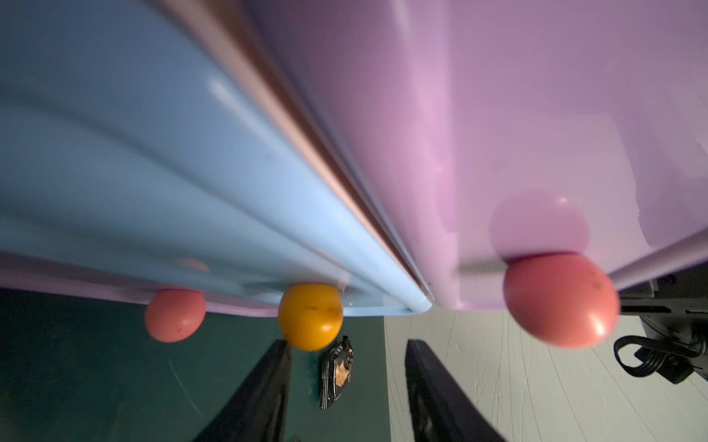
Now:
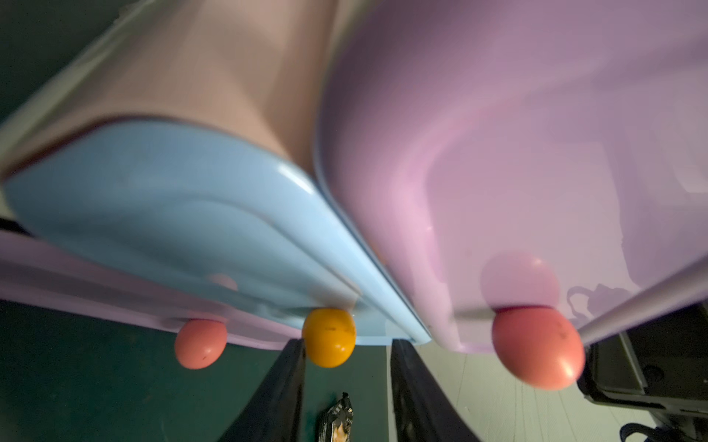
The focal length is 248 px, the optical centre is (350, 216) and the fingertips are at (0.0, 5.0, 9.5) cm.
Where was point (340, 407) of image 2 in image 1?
[341, 348]
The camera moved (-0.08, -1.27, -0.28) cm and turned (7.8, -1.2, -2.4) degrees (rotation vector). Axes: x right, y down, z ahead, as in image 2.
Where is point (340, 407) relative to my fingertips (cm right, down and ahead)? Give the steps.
Match in image 1: (341, 348)
Lens distortion: small, but non-square pixels can throw off triangulation
Estimated depth ≈ 30.2 cm
Right of the camera ≈ -1.2 cm
Down from the camera ≈ 21.9 cm
From the fingertips = (right, down, depth) - fingertips = (-1.2, 21.9, 30.2) - (0.0, 5.0, 9.5) = (-1.2, 16.9, 20.7) cm
Is that point where the fingertips would close? no
